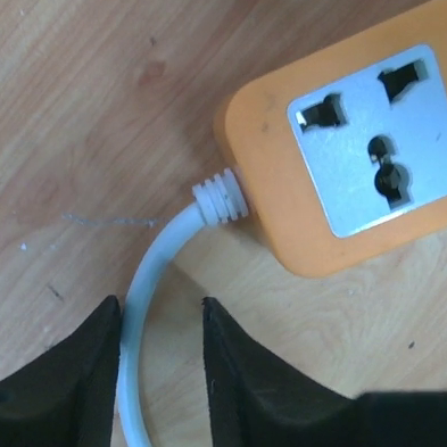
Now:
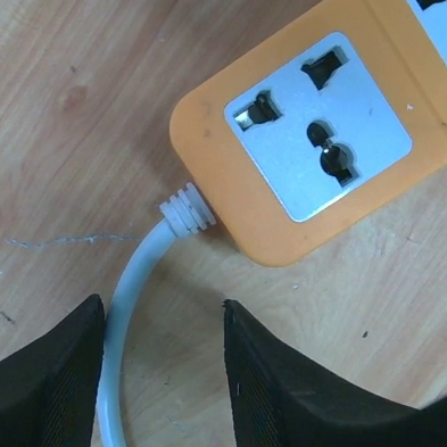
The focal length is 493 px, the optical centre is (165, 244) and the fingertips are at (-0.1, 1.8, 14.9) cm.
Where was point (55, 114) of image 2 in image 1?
[128, 87]
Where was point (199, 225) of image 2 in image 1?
[230, 215]
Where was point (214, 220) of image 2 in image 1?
[247, 213]
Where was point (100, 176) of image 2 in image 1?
[169, 159]
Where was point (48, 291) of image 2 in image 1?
[100, 271]
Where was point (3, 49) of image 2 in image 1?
[79, 9]
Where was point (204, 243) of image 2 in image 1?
[235, 236]
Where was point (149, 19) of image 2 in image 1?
out of view
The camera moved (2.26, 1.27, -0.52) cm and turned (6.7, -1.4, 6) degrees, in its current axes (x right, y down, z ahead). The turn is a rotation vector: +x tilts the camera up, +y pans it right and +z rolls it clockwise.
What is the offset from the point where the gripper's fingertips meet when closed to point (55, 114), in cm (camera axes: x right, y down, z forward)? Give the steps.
Match in image 1: (128, 87)
Lens distortion: small
With the camera's turn undone = (128, 87) rotated by (-6.7, 1.4, -6) degrees = (128, 153)
Disparity in x = 128 − 55 = 73 px
Pixels from centre = 128 − 165 = -37 px
Depth = (focal length × move right − pixels from centre × move ahead) ÷ disparity = (493 × 2.26 − (-37) × (-0.52)) ÷ 73 = (1114.18 − 19.24) ÷ 73 = 1094.94 ÷ 73 = 15.0 cm
Right of the camera = (x − centre x) × depth ÷ focal length = (55 − 165) × 15.0 ÷ 493 = -3.3 cm
Down from the camera = (y − centre y) × depth ÷ focal length = (114 − 244) × 15.0 ÷ 493 = -4.0 cm
Offset = (right, down, depth) − fingertips = (-3.3, -4.0, 15.0) − (-0.1, 1.8, 14.9) = (-3.2, -5.8, 0.1) cm
Would closing now pinch that exact spot? no
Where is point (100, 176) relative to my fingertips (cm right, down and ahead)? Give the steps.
Match in image 1: (169, 159)
Lens distortion: small
With the camera's turn undone = (169, 159) rotated by (-6.7, 1.4, -6) degrees = (175, 217)
Disparity in x = 175 − 100 = 75 px
Pixels from centre = 175 − 165 = 10 px
Depth = (focal length × move right − pixels from centre × move ahead) ÷ disparity = (493 × 2.26 − 10 × (-0.52)) ÷ 75 = (1114.18 − (-5.2)) ÷ 75 = 1119.38 ÷ 75 = 14.9 cm
Right of the camera = (x − centre x) × depth ÷ focal length = (100 − 165) × 14.9 ÷ 493 = -2.0 cm
Down from the camera = (y − centre y) × depth ÷ focal length = (176 − 244) × 14.9 ÷ 493 = -2.1 cm
Offset = (right, down, depth) − fingertips = (-2.0, -2.1, 14.9) − (-0.1, 1.8, 14.9) = (-1.9, -3.9, 0.0) cm
Would closing now pinch that exact spot? no
